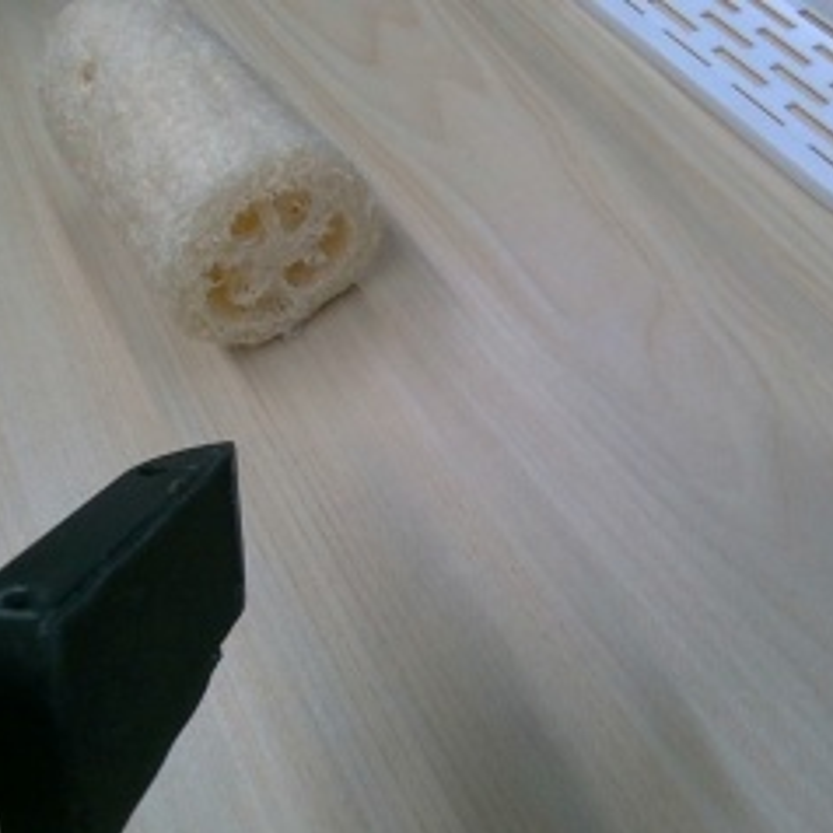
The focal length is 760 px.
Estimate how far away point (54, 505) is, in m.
0.16
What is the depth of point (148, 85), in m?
0.15
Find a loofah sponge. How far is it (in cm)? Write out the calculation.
Pixel: (239, 201)
Edge pixels: (112, 218), (272, 98)
Size in the image = sqrt((272 - 112)**2 + (218 - 98)**2) = 200 px
Physical size ~ 4.1 cm
Distance = focal length * physical size / size in the image = 760 * 4.1 / 200 = 15.6 cm
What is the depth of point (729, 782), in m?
0.13
